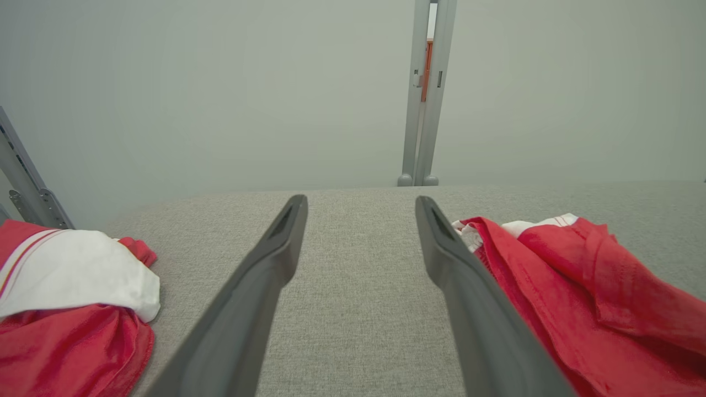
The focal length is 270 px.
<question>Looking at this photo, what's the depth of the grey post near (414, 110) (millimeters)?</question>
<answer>637 mm</answer>
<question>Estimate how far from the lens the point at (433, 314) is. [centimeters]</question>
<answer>21.4 cm</answer>
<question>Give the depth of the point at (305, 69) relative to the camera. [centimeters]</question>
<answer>58.5 cm</answer>
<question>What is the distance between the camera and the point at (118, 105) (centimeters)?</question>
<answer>60.0 cm</answer>
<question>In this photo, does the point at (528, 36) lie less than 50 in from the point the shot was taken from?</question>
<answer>yes</answer>
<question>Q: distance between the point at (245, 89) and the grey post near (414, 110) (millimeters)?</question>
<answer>389 mm</answer>
